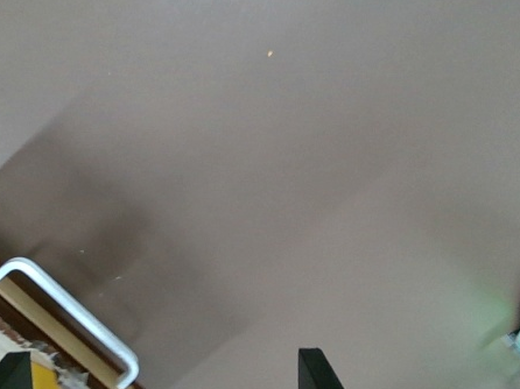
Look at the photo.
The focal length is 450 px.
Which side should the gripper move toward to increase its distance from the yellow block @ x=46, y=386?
right

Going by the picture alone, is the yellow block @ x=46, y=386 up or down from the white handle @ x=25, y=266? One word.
down

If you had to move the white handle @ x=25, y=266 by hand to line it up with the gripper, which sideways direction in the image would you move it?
right

